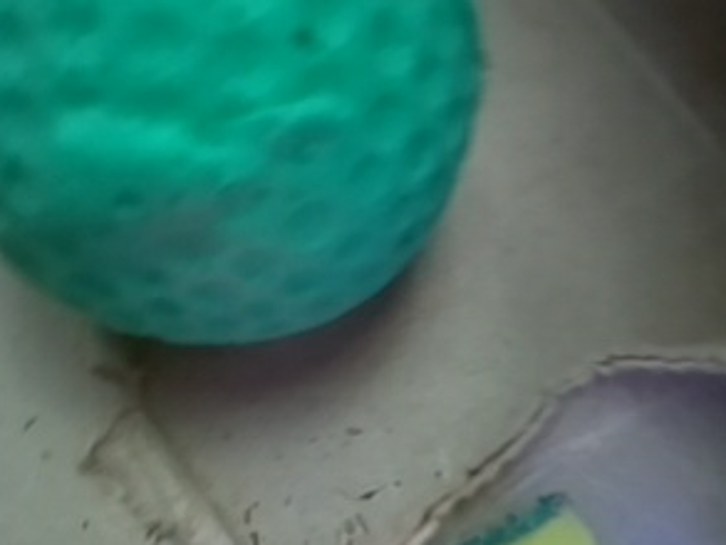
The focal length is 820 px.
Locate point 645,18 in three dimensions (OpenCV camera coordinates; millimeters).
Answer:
(35, -32, 103)

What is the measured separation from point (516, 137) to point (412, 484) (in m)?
0.04

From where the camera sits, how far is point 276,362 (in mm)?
86

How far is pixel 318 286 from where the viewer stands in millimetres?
66

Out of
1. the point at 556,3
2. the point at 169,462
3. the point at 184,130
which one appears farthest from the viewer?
the point at 556,3

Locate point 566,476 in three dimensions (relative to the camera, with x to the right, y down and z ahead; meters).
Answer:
(0.021, 0.021, 0.081)

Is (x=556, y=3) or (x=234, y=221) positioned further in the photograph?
(x=556, y=3)

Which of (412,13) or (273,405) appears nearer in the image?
(412,13)

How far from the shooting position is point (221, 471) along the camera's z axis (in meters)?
0.08

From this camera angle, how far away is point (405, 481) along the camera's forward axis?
8.2 cm

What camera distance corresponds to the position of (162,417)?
0.269ft

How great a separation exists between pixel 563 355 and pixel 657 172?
26 millimetres

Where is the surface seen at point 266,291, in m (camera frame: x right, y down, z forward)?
(-0.007, 0.001, 0.064)

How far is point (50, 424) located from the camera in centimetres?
8.0

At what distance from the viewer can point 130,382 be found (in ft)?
0.27

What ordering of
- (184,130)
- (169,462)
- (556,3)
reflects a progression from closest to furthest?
(184,130)
(169,462)
(556,3)

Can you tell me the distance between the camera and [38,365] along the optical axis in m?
0.08

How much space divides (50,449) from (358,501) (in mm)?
30

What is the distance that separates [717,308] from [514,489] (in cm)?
3.2

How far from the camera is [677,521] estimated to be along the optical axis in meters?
0.08

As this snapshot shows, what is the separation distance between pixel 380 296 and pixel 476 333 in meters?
0.01
